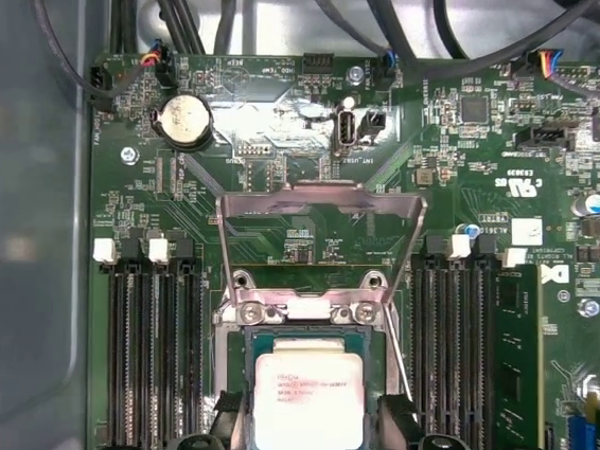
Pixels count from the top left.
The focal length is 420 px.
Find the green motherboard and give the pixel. (481, 159)
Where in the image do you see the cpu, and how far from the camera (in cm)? (307, 408), 16.8 cm
